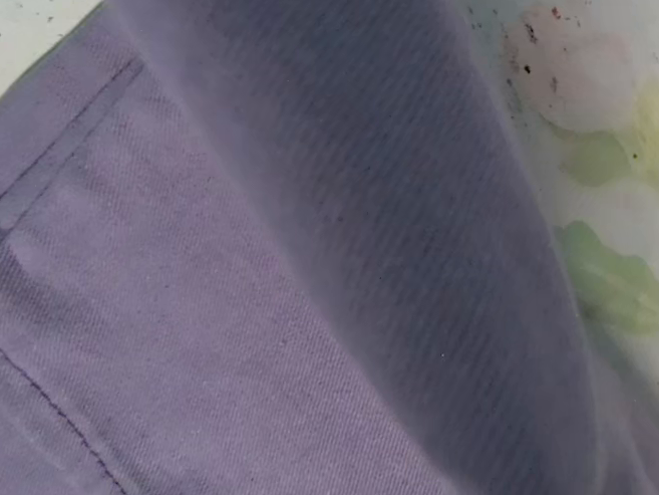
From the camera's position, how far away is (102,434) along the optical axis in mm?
266

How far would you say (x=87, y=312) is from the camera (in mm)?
268

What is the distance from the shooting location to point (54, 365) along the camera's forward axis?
276 mm

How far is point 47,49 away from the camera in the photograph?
26.8cm

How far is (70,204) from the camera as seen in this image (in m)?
0.27

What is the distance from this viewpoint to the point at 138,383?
10.17 inches

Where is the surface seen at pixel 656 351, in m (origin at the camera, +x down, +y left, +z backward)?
(0.032, -0.100, -0.197)

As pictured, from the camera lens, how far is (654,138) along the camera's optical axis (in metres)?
0.18

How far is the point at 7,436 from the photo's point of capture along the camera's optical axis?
28.7cm

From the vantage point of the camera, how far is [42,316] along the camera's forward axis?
0.28 metres
